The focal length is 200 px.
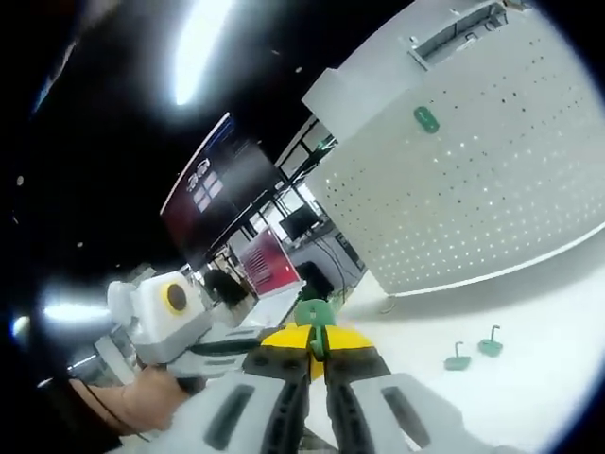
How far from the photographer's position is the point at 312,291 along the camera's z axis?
8.694 ft

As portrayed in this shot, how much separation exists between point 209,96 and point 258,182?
2.121 m

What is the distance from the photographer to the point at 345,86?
7.472 feet

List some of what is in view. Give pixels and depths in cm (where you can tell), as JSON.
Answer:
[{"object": "desk", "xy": [529, 397]}, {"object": "pegboard", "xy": [473, 181], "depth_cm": 22.9}, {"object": "green hook assembly", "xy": [312, 313], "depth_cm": 11.9}]

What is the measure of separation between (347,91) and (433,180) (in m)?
2.806

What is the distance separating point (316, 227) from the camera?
3.248 m

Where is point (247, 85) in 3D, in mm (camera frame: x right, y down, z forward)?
(-867, -1868, 1931)

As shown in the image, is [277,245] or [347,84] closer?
[277,245]

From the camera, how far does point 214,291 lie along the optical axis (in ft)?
11.750

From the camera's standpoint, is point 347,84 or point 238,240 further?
point 238,240

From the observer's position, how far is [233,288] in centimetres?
373.3

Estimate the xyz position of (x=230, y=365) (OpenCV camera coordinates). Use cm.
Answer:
(-5.6, 8.8, 10.1)

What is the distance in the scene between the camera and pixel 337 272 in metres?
2.646

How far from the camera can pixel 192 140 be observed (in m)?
2.137

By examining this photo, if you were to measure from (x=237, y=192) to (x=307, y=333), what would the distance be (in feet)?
2.057

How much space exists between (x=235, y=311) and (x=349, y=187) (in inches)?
154.71

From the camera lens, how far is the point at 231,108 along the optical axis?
2.155 metres
